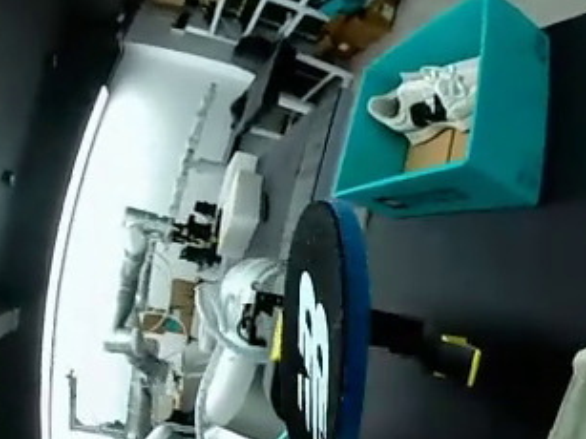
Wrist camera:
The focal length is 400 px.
what is distance of point (252, 161) to the camera
I need it in meters.
2.56
does point (23, 144) exceed 9.4 metres in distance from the camera
Answer yes or no.
No
Which is closest to the camera between point (279, 123) and point (270, 172)?
point (270, 172)
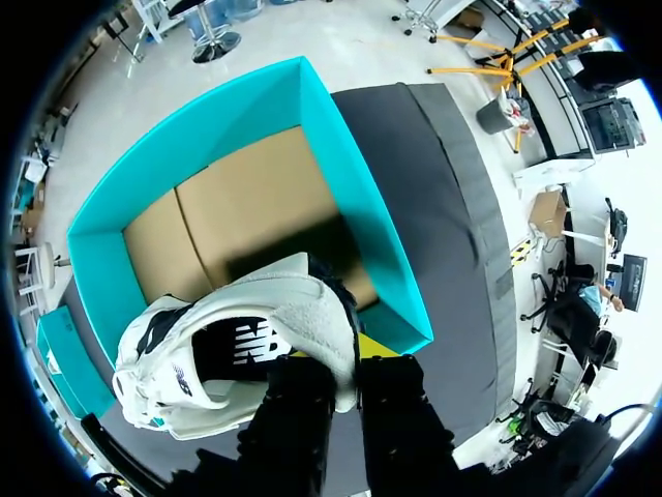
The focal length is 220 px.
what is distance of point (192, 289) to the camera
I need it in meters.
0.26
does point (298, 204) exceed 0.1 metres in distance from the camera
Answer yes or no.
Yes
Which is closest to the camera between point (180, 149) and point (234, 203)?
point (180, 149)
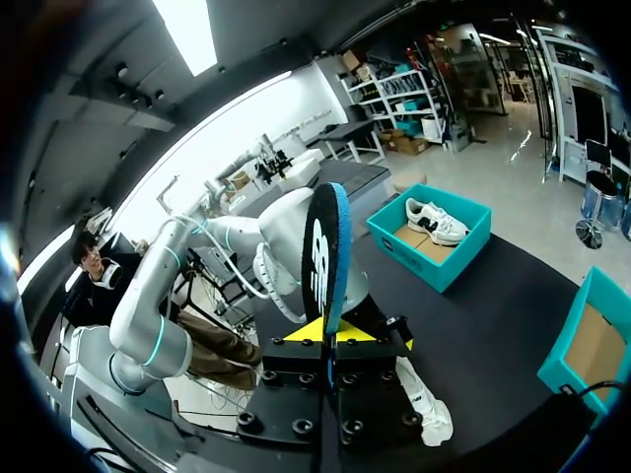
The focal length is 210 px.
what is distance of point (359, 75) to the camera
I need it in meters.
3.42
does point (368, 76) exceed 6 metres in distance from the camera
Answer yes or no.
No
Which is closest to the camera between point (455, 103) and point (279, 165)?
point (279, 165)
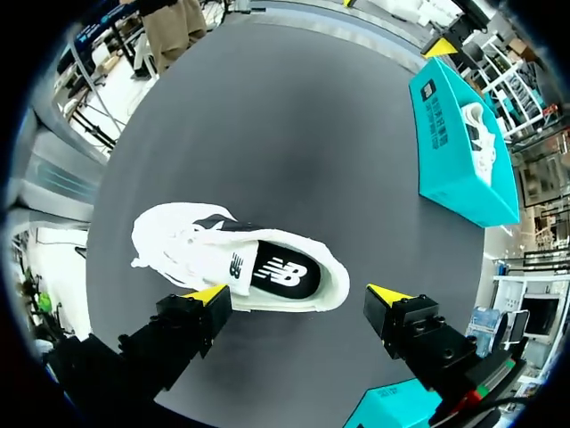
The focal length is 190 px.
what is distance of point (305, 331) to the camera
I need it in meters.
0.25
does the shoe at pixel (240, 264) exceed 0.25 metres in distance from the camera
Answer yes or no.
No
Which is closest to the camera between point (371, 81) and point (245, 188)?
point (245, 188)
